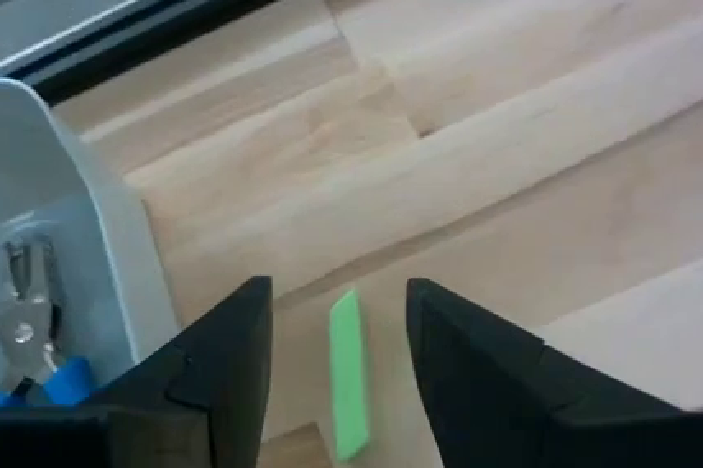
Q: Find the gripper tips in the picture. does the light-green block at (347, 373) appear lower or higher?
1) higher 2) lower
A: 2
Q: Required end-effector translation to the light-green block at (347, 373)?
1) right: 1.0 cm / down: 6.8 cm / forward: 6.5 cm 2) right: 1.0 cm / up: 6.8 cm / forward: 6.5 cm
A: 1
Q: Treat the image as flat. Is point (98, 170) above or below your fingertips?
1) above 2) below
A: 1
